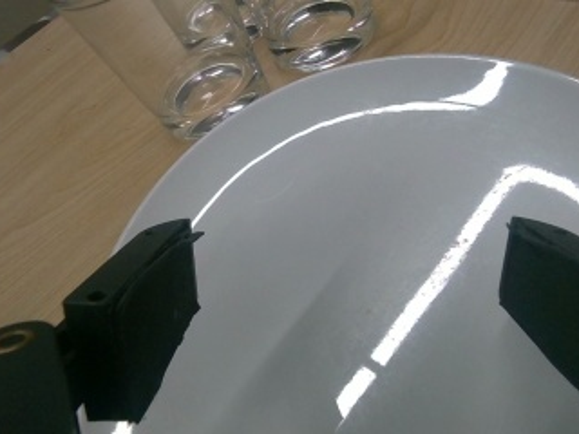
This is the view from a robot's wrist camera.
Input: Check: pixel (x=560, y=409) nearer than 4.2 cm to camera? Answer in JSON.
Output: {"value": false}
Input: Depth of pixel (x=42, y=67) from the viewer (cm)? Roughly is fine. Answer in JSON.
Output: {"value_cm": 34}
Input: I'm trying to tell which is farther from the camera, pixel (x=156, y=188) or pixel (x=78, y=94). Answer in JSON.
Output: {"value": "pixel (x=78, y=94)"}
Input: How far away from the viewer does pixel (x=436, y=235) sit (cm)? Roughly is fine. Answer in JSON.
Output: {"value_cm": 14}
